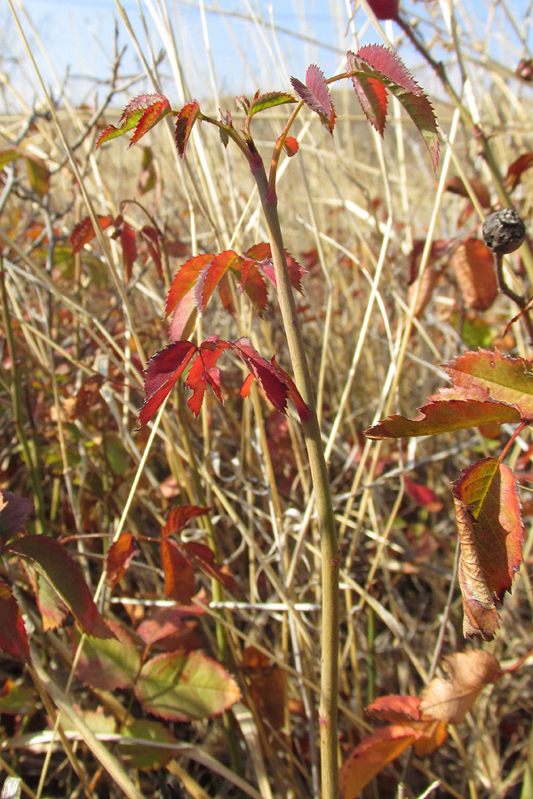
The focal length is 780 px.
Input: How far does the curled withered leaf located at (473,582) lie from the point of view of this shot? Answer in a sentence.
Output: The range from the camera to the curled withered leaf located at (473,582) is 14.1cm.
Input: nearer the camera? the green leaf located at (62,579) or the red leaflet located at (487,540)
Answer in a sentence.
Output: Of the green leaf located at (62,579) and the red leaflet located at (487,540), the one in front from the camera's view is the red leaflet.
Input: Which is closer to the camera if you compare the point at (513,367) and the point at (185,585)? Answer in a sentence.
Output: Between the point at (513,367) and the point at (185,585), the one that comes first in depth is the point at (513,367).
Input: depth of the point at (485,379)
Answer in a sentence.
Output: The point at (485,379) appears at a camera distance of 16.9cm.
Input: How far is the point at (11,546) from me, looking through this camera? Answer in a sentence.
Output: The point at (11,546) is at a depth of 19.1cm.
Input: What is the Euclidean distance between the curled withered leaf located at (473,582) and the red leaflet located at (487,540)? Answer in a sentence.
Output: As the crow flies, the curled withered leaf located at (473,582) to the red leaflet located at (487,540) is 1.0cm.
